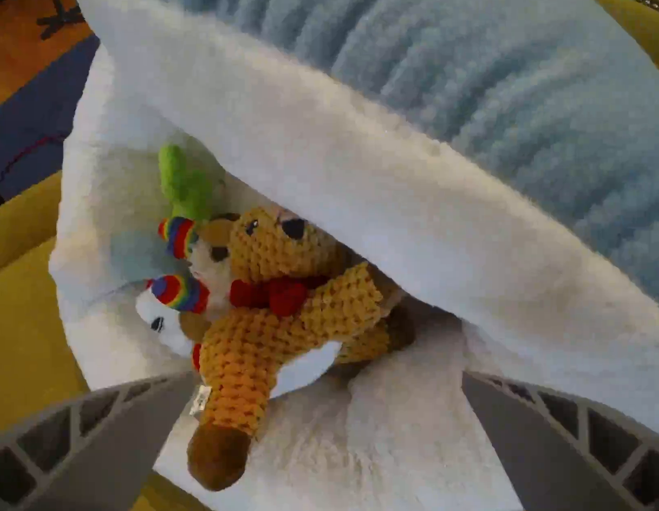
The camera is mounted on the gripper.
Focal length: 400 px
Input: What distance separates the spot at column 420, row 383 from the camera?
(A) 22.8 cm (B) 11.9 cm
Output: A
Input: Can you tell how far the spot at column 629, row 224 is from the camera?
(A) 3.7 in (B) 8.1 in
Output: A
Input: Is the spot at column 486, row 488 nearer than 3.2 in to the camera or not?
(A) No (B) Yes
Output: A
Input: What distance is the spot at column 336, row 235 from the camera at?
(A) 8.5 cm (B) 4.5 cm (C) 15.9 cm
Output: C
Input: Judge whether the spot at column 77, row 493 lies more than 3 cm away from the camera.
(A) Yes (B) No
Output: A
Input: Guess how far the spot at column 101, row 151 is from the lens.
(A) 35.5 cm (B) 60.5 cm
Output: A
